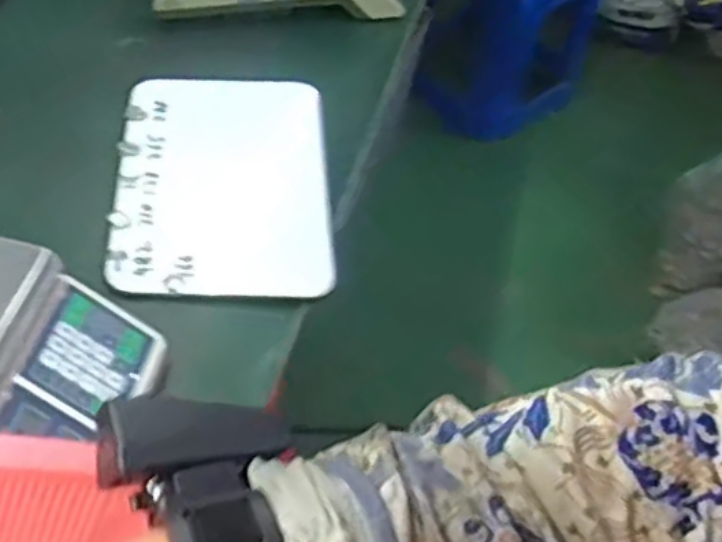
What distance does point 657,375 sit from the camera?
1.058 ft

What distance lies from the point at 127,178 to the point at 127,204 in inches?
1.52

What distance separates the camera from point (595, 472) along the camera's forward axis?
0.998 ft

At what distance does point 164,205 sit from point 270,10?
1.104ft

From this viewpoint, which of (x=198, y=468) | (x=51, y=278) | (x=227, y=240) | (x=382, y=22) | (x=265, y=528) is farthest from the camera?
(x=382, y=22)

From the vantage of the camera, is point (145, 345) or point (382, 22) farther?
point (382, 22)

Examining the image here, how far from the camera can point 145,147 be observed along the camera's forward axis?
82.8cm

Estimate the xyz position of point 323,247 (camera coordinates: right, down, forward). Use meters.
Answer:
(-0.038, -0.023, 0.778)

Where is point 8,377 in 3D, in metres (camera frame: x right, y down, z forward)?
(-0.249, 0.076, 0.561)

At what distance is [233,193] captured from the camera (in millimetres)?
806

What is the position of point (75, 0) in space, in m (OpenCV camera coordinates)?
(-0.326, -0.309, 0.885)

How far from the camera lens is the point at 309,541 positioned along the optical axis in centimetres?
26.9

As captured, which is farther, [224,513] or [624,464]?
[624,464]

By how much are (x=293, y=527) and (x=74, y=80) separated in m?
0.78

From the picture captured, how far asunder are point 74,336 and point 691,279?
1.65 meters

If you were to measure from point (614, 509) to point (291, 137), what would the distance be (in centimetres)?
61.7

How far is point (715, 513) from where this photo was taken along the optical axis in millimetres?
305

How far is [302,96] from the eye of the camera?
909 millimetres

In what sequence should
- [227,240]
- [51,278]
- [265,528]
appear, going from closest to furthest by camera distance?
[265,528] < [51,278] < [227,240]

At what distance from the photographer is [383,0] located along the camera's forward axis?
1.02 meters

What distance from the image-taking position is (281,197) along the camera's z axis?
0.81 metres

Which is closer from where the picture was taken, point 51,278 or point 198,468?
point 198,468

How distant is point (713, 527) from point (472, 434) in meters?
0.08
